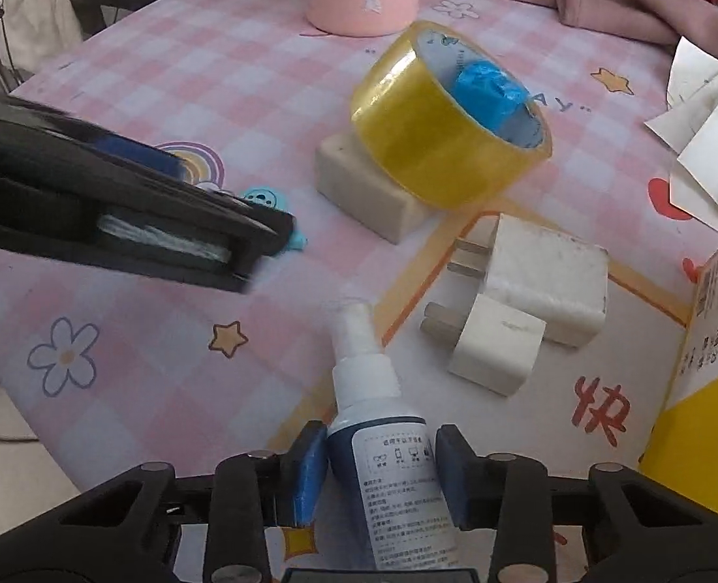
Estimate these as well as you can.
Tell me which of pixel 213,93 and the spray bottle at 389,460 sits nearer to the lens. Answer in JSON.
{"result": "spray bottle at 389,460"}
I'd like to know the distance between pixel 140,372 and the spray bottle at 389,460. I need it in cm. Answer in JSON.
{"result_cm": 11.9}
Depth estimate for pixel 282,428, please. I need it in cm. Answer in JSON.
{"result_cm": 17.5}
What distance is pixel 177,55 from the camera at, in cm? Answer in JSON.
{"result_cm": 31.3}
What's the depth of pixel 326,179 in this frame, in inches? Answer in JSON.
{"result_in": 8.9}
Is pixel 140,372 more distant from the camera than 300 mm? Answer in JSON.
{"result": false}
